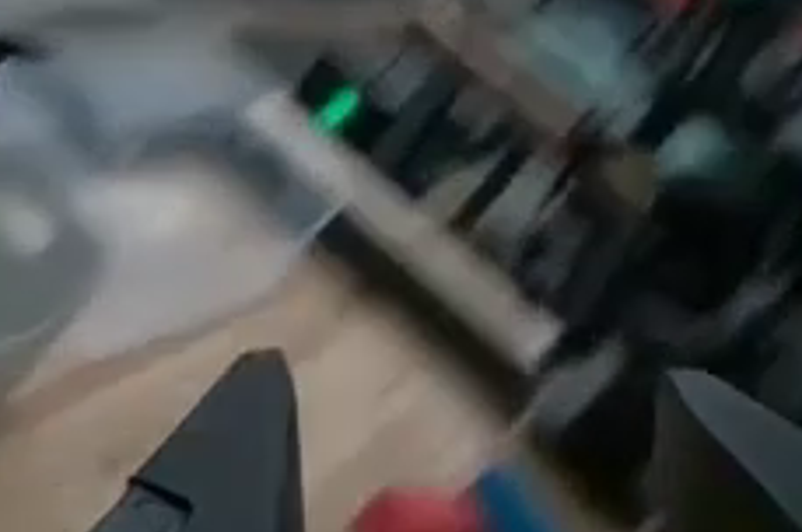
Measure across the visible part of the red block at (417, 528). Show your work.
Real size ≈ 6.7 cm
Edge pixels: (355, 528), (481, 528)
Apparent size = 481 − 355 = 126 px
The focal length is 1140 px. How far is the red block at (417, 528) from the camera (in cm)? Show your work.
Distance = focal length × real size / apparent size = 1140 × 6.7 / 126 = 60.6 cm
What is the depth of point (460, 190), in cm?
269.0
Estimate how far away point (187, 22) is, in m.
3.65
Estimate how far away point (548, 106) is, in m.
1.92
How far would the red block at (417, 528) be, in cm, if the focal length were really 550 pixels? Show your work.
Distance = focal length × real size / apparent size = 550 × 6.7 / 126 = 29.2 cm
